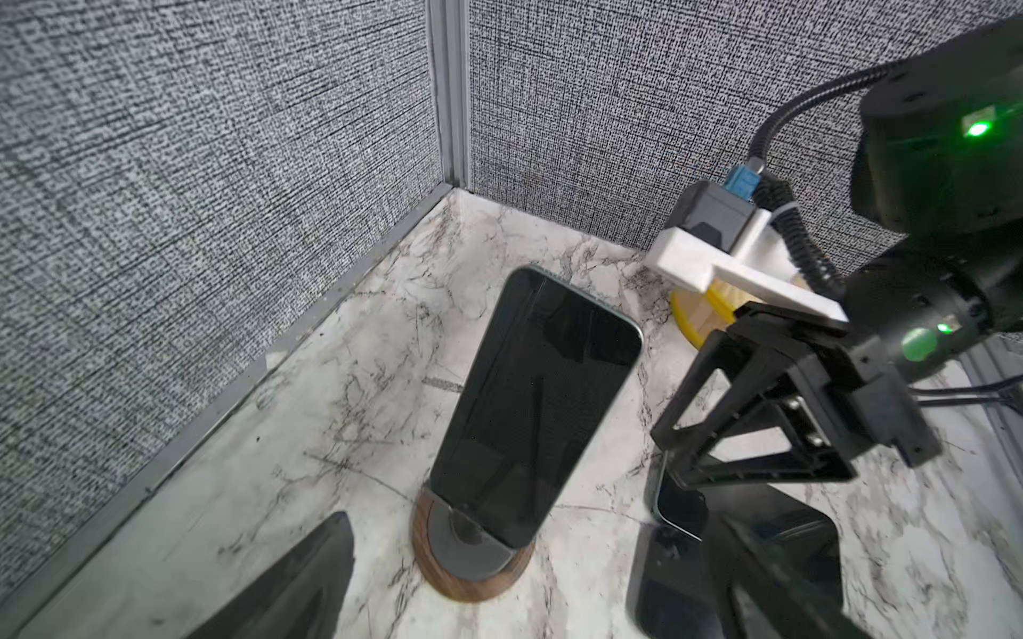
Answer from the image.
* **estimated width of the phone seen at (559, 351):** 6.9 cm
* **the phone seen at (559, 351) depth:** 16.8 cm
